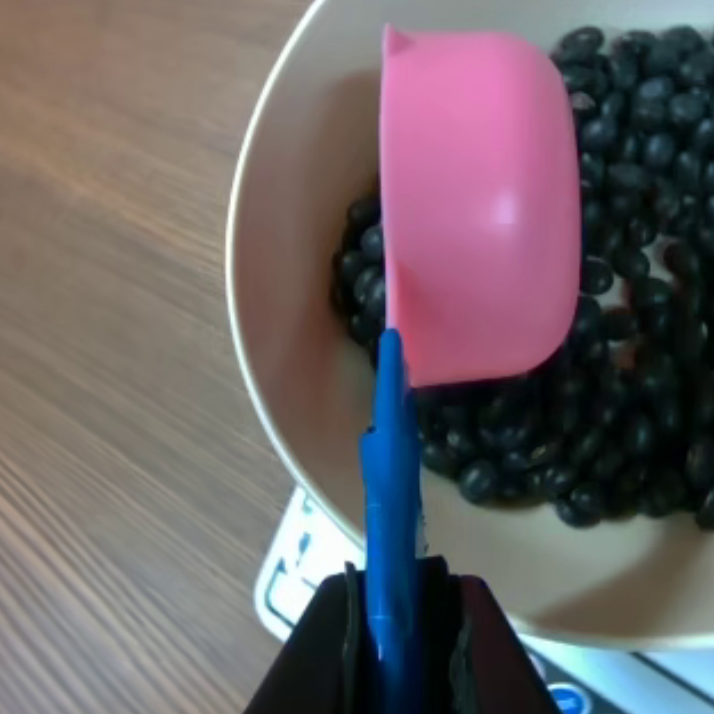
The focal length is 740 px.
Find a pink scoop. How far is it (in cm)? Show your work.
Position in the image: (475, 133)
Edge pixels: (471, 33), (490, 377)
Span in pixels = sqrt((490 - 471)^2 + (377 - 33)^2) = 345 px
True span: about 6.3 cm
Distance from the camera = focal length * true span / span in pixels = 740 * 6.3 / 345 = 13.5 cm
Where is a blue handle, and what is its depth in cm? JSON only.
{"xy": [388, 441], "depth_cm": 9.2}
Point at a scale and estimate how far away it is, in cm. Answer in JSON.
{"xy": [703, 699], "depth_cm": 18.0}
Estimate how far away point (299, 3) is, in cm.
31.6
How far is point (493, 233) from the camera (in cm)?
12.5
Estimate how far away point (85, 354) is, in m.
0.327
